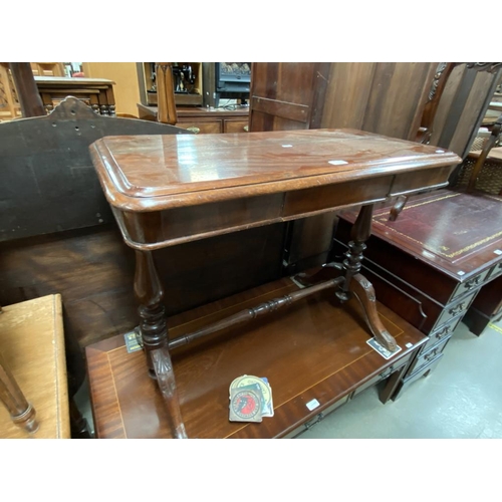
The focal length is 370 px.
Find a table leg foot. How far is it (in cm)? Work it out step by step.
Location: (169, 390)
Opposite edges: (158, 348), (181, 438)
Size in the image = sqrt((181 - 158)^2 + (438 - 348)^2) = 93 px
Actual size: about 28.1 cm
Depth = focal length * actual size / size in the image = 370 * 28.1 / 93 = 111.8 cm
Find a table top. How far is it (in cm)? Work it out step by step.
Location: (247, 163)
Opposite edges: (99, 175), (458, 157)
Size in the image = sqrt((458 - 99)^2 + (175 - 157)^2) = 359 px
Actual size: about 89.9 cm
Depth = focal length * actual size / size in the image = 370 * 89.9 / 359 = 92.7 cm
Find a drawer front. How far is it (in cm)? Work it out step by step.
Location: (455, 309)
Opposite edges: (433, 327), (478, 290)
Size in the image = sqrt((478 - 433)^2 + (327 - 290)^2) = 58 px
Actual size: about 23.8 cm
Depth = focal length * actual size / size in the image = 370 * 23.8 / 58 = 151.8 cm
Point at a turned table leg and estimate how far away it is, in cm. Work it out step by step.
Location: (157, 335)
Opposite edges: (141, 251), (177, 436)
Size in the image = sqrt((177 - 141)^2 + (436 - 251)^2) = 188 px
Actual size: about 56.2 cm
Depth = focal length * actual size / size in the image = 370 * 56.2 / 188 = 110.6 cm
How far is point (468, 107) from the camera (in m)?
1.93
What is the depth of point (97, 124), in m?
1.11
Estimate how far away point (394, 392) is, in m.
1.61
